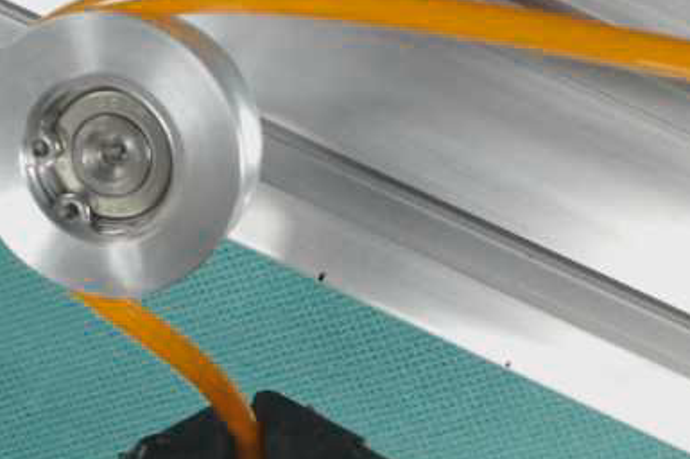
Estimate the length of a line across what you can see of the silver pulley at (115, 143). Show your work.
Actual size ≈ 3.2 cm
Edges: (115, 13), (115, 296)
Size in pixels = 296 - 13 = 283 px
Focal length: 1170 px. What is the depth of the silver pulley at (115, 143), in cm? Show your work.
Distance from the camera = focal length * actual size / size in pixels = 1170 * 3.2 / 283 = 13.2 cm
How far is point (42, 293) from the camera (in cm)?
20.3
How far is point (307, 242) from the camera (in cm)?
16.7
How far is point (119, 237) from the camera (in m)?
0.134
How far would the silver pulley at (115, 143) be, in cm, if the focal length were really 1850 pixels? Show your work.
Distance from the camera = focal length * actual size / size in pixels = 1850 * 3.2 / 283 = 20.9 cm
